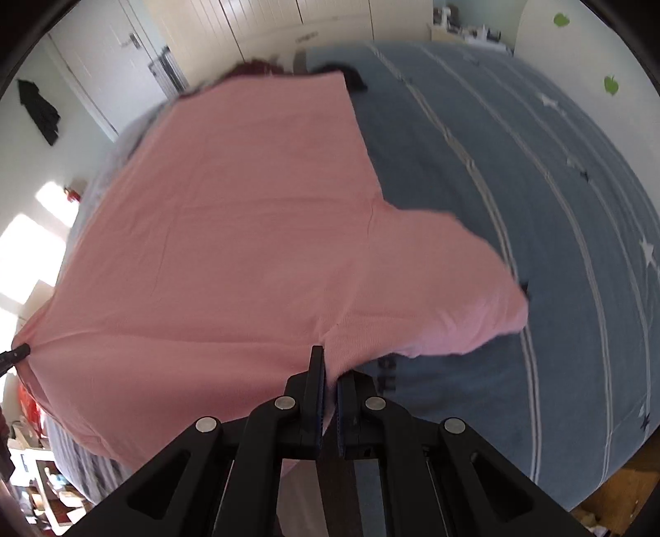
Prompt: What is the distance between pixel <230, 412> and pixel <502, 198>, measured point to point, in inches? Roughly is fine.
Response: 17 inches

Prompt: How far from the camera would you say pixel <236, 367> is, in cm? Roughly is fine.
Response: 15 centimetres

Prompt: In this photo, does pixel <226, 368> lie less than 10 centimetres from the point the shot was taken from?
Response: Nope

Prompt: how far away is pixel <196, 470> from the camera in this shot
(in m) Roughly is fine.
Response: 0.05 metres

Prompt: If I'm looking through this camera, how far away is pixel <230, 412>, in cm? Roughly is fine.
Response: 14 centimetres

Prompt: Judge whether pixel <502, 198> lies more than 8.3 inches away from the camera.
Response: Yep

